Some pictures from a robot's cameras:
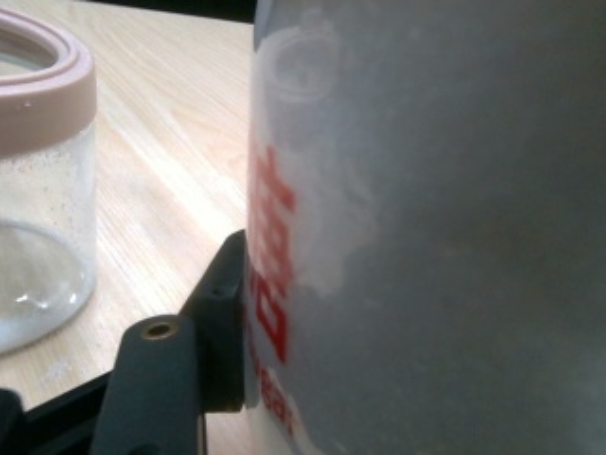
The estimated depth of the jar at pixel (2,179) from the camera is 10.9cm.
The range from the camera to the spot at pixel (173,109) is 33.2cm.
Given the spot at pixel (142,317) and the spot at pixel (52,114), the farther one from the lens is the spot at pixel (142,317).
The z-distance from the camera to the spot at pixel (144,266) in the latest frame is 19.4cm.
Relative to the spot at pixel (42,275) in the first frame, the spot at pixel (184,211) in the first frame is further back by 9.5cm.
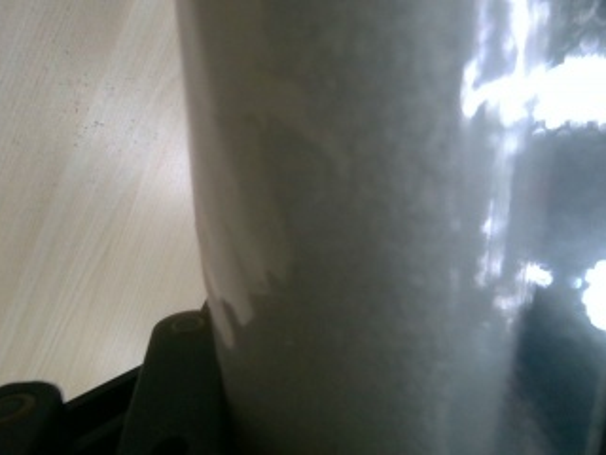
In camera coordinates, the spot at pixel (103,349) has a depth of 30.3cm.
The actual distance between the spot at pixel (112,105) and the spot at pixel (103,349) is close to 17.9cm.
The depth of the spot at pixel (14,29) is 15.6cm.
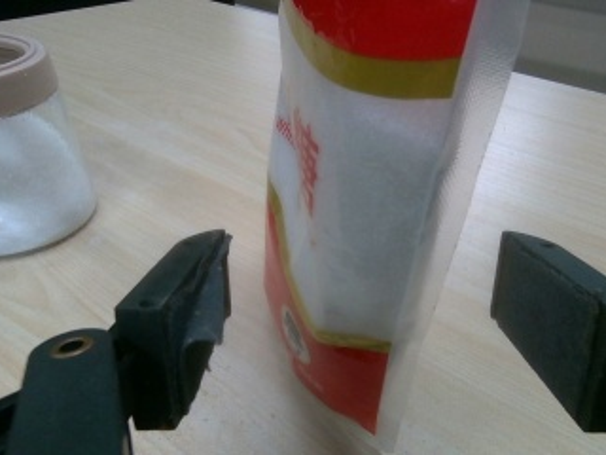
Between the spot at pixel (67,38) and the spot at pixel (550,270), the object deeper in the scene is the spot at pixel (67,38).
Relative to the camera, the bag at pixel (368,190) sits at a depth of 8.9cm.
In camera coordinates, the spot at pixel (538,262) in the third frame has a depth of 8.2cm.
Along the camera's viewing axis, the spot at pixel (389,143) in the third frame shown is 8.0cm out.
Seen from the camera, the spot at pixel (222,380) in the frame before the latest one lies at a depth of 6.8cm.
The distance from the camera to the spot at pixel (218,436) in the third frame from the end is 14.2cm.
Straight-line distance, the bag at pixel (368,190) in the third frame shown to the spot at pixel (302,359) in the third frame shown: 8.4cm.
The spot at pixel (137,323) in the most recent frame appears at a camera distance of 6.8cm.
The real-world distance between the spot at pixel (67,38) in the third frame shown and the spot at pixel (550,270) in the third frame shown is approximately 59.3cm.
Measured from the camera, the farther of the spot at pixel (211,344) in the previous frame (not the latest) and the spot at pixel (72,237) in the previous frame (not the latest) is the spot at pixel (72,237) in the previous frame (not the latest).
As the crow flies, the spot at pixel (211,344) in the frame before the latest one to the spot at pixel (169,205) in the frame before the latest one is 26.0cm.
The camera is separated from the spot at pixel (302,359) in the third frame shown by 14.9cm.
